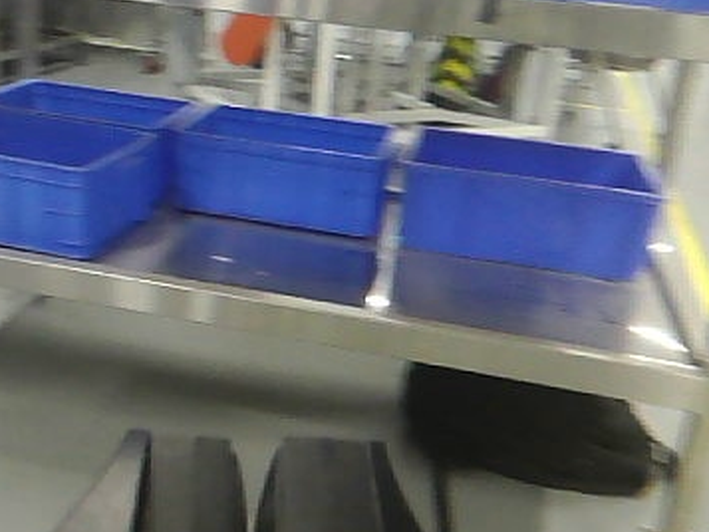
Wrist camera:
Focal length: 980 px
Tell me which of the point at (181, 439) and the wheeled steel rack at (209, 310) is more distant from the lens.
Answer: The wheeled steel rack at (209, 310).
